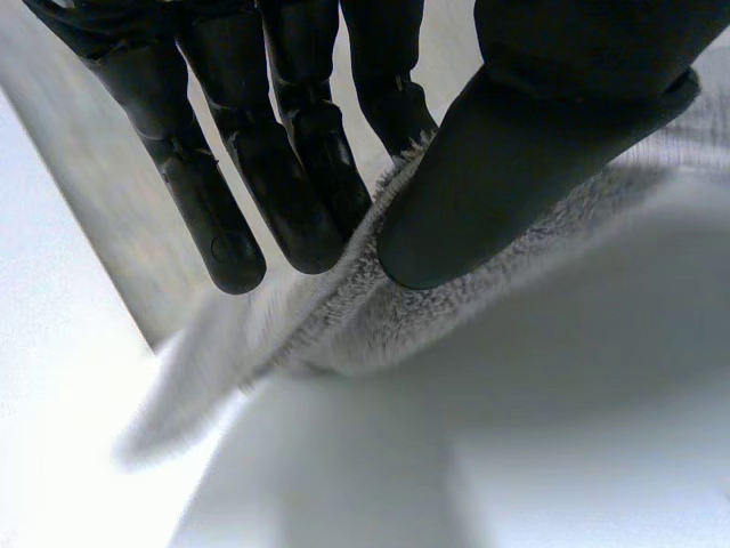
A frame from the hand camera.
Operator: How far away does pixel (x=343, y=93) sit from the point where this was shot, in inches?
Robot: Depth: 23.5 inches.
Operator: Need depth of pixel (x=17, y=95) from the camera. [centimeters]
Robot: The camera is 54.4 centimeters from pixel (x=17, y=95).
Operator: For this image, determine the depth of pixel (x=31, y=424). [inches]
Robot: Close to 15.3 inches.
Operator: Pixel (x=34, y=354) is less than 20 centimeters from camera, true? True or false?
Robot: false
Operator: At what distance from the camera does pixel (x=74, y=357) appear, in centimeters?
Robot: I'd estimate 47.2 centimeters.
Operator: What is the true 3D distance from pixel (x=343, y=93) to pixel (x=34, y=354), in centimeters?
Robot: Estimated: 46.3 centimeters.
